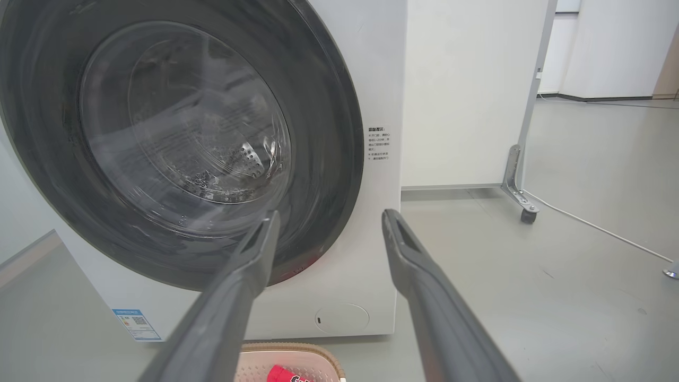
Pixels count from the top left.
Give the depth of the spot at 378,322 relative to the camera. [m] 0.542 metres
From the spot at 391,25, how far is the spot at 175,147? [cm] 35.4 centimetres
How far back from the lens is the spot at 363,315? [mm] 530 millimetres
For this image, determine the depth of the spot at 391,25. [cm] 29.8 centimetres
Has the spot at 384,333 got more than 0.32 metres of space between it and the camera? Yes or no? Yes
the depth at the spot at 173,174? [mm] 428 millimetres
